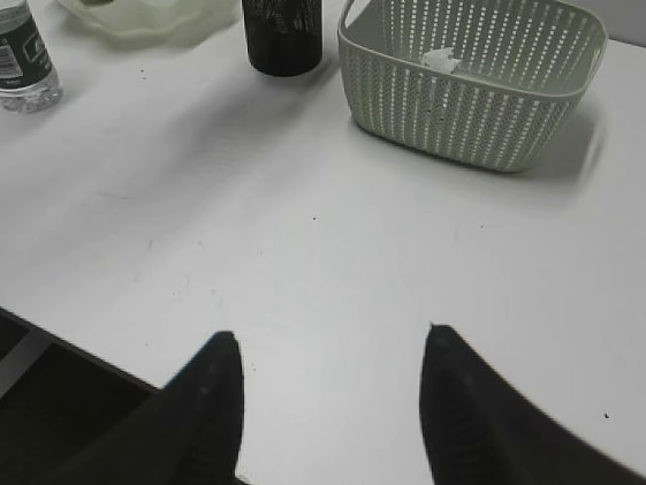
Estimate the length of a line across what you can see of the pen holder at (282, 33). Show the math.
Actual span ≈ 7.5 cm
Edge pixels: (247, 38), (323, 38)
Span in the image = 323 − 247 = 76 px
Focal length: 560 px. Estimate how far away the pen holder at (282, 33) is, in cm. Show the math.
Distance = focal length × actual span / span in the image = 560 × 7.5 / 76 = 55.3 cm
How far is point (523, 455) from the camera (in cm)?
7.4
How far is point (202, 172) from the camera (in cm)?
47.9
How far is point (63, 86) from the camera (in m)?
0.549
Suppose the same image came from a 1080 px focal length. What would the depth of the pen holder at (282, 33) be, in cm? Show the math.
Distance = focal length × actual span / span in the image = 1080 × 7.5 / 76 = 106.6 cm
